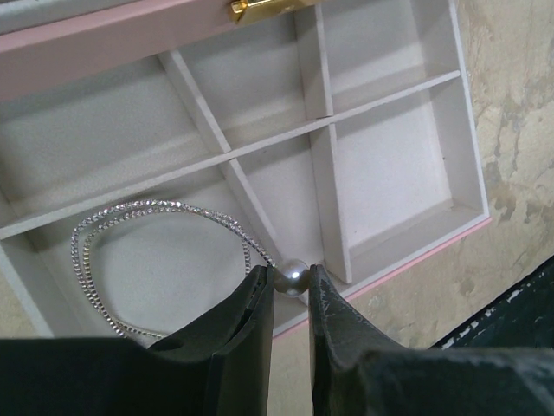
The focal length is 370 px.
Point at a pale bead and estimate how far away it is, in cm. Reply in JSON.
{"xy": [291, 272], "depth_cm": 14.2}
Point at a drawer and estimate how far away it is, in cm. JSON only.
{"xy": [166, 127], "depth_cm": 15.8}
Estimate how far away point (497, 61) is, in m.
0.25
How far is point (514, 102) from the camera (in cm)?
25.9
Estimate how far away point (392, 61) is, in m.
0.20
